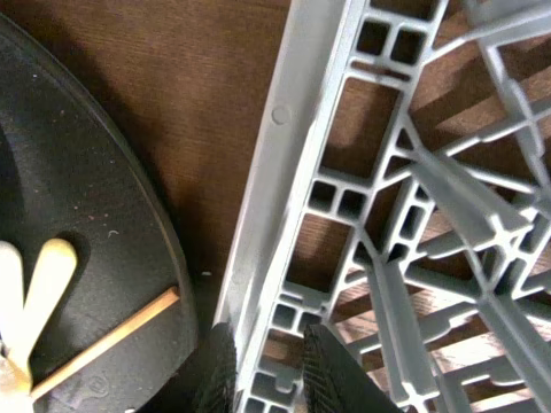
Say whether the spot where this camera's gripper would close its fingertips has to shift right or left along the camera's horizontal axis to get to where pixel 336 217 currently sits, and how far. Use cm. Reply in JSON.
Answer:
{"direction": "right", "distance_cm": 3.0}

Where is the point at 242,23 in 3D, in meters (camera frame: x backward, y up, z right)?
(-0.160, 0.079, -0.014)

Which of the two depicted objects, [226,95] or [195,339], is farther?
[195,339]

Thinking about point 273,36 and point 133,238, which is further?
point 133,238

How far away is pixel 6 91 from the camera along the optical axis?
18.5 cm

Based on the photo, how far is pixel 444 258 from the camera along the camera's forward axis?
0.176 metres

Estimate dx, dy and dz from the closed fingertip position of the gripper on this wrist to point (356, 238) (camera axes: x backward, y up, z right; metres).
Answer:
(-0.078, 0.020, 0.039)

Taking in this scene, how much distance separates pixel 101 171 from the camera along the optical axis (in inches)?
7.57

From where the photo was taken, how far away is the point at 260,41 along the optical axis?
0.529 ft

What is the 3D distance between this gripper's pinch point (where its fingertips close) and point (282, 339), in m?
0.116

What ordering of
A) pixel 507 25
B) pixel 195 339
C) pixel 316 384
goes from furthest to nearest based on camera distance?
pixel 195 339
pixel 507 25
pixel 316 384

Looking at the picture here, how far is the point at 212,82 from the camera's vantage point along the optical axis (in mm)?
171

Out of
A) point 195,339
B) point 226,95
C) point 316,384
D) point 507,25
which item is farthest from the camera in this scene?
point 195,339

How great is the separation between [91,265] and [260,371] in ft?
0.374

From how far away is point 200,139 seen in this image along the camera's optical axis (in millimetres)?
181

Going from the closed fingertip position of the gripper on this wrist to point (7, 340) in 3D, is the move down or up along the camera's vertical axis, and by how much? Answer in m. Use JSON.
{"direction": "down", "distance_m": 0.052}

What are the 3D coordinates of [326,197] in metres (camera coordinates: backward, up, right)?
(-0.175, 0.004, 0.024)

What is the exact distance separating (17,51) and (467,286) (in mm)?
244

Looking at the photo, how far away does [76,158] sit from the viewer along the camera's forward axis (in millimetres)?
192

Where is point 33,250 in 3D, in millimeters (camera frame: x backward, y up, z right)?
(-216, -26, -143)

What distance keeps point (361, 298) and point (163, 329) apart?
11.8cm

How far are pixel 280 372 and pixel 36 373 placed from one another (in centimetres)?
17.4

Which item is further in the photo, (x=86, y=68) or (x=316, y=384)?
(x=86, y=68)

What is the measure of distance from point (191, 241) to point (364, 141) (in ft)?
0.337

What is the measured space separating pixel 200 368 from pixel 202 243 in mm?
134

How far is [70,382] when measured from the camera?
0.250 metres

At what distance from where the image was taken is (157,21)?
16.5cm
